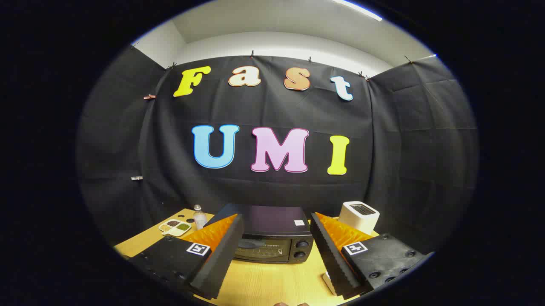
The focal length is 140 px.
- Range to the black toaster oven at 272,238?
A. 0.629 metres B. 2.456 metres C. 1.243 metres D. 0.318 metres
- D
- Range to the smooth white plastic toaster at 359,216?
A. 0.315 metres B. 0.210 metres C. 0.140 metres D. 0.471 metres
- D
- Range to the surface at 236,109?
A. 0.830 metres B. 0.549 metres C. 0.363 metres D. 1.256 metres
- A
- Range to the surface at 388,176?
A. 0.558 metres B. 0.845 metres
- B
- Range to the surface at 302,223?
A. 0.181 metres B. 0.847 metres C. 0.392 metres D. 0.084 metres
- C
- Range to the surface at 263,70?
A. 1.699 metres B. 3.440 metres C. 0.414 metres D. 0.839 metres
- D
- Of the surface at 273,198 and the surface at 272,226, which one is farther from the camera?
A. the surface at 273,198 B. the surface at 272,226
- A
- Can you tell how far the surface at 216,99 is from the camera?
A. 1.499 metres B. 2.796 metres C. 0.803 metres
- C
